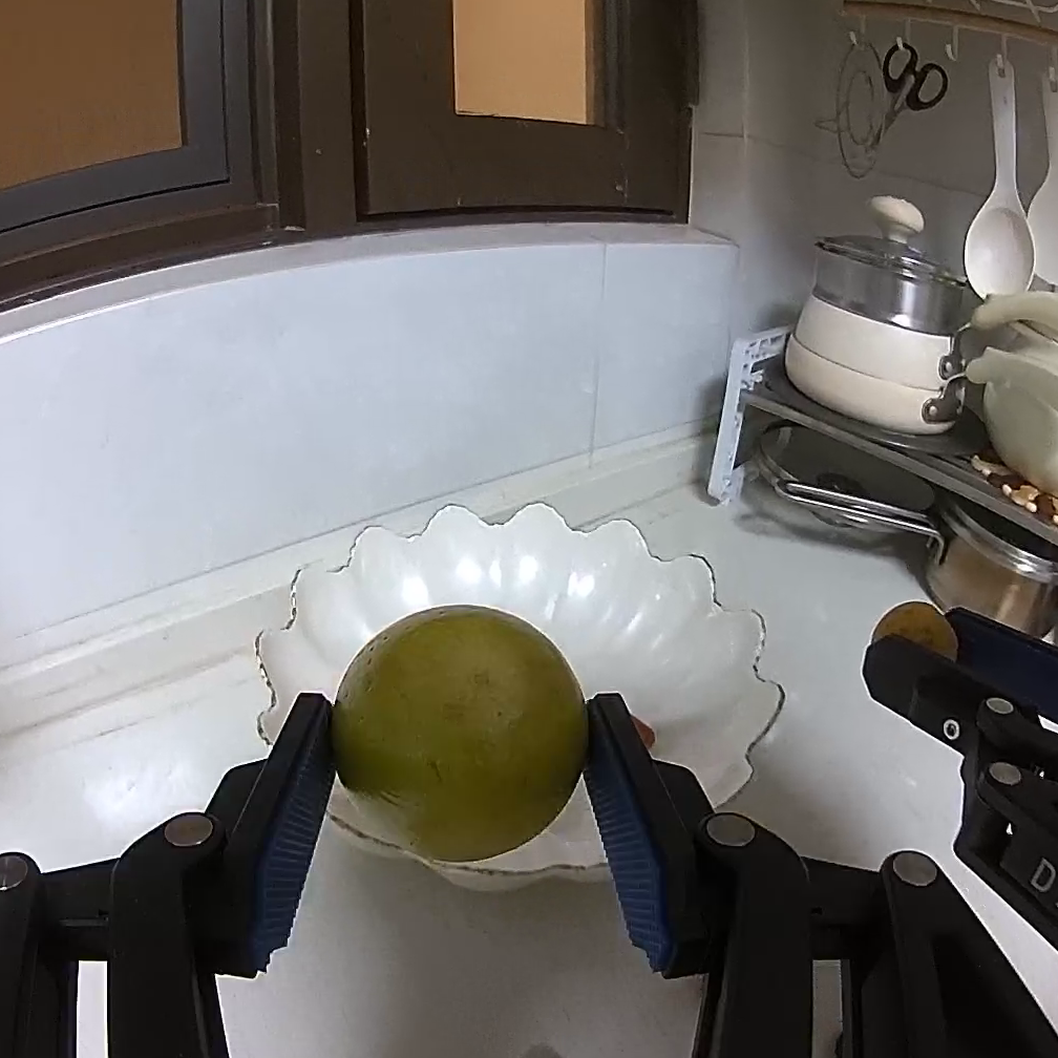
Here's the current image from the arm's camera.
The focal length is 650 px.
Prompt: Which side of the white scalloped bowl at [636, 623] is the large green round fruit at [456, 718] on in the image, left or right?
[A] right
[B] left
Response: B

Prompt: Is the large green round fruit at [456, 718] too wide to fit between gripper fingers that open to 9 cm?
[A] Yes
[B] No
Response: B

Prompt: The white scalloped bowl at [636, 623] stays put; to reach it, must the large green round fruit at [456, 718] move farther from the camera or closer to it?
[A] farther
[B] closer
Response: A

